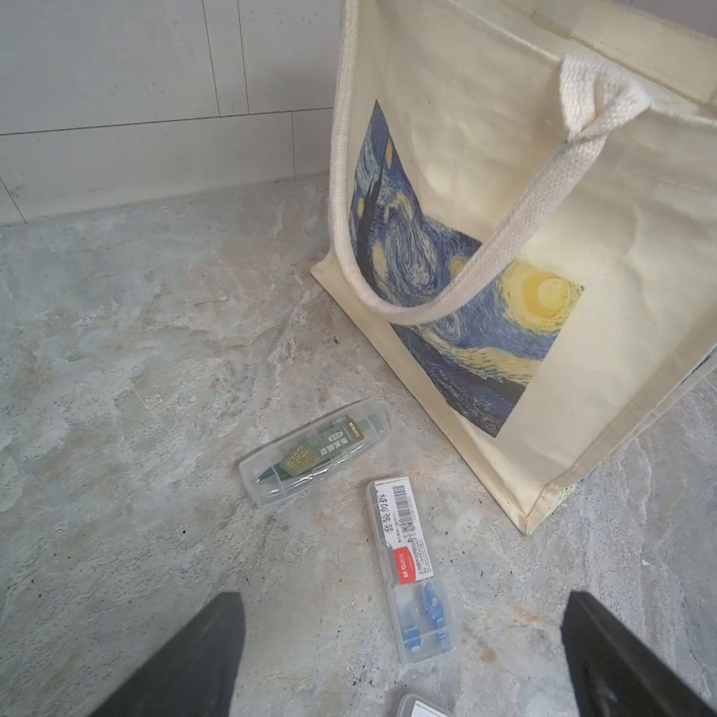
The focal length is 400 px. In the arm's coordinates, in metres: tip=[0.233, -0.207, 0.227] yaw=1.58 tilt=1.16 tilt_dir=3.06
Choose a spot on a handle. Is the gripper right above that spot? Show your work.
Handle: at (603, 98)
Where the gripper would land: (340, 680)
Offset right in the image ≈ 0.060 m
Offset up in the image ≈ 0.140 m
Image right, in the arm's axes = (cos(yaw), sin(yaw)) = (cos(1.58), sin(1.58)) = (-0.009, 1.000)
Image up, in the arm's axes = (-sin(yaw), cos(yaw)) = (-1.000, -0.009)
Move = offset right × image right + offset up × image up = 0.060 × (-0.009, 1.000) + 0.140 × (-1.000, -0.009) = (-0.141, 0.059) m
Goal = tip + move = (0.233, -0.207) + (-0.141, 0.059) = (0.092, -0.148) m
Length of the move = √((-0.141)² + 0.059²) = 0.153 m
Lined up (within 0.02 m)? 0.153 ≥ 0.02, so no
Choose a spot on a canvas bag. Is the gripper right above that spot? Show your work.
Canvas bag: at (599, 183)
Where the gripper would land: (340, 680)
Offset right in the image ≈ 0.079 m
Offset up in the image ≈ 0.148 m
Image right, in the arm's axes = (cos(yaw), sin(yaw)) = (cos(1.58), sin(1.58)) = (-0.009, 1.000)
Image up, in the arm's axes = (-sin(yaw), cos(yaw)) = (-1.000, -0.009)
Move = offset right × image right + offset up × image up = 0.079 × (-0.009, 1.000) + 0.148 × (-1.000, -0.009) = (-0.149, 0.078) m
Goal = tip + move = (0.233, -0.207) + (-0.149, 0.078) = (0.084, -0.129) m
Length of the move = √((-0.149)² + 0.078²) = 0.168 m
Lined up (within 0.02 m)? 0.168 ≥ 0.02, so no
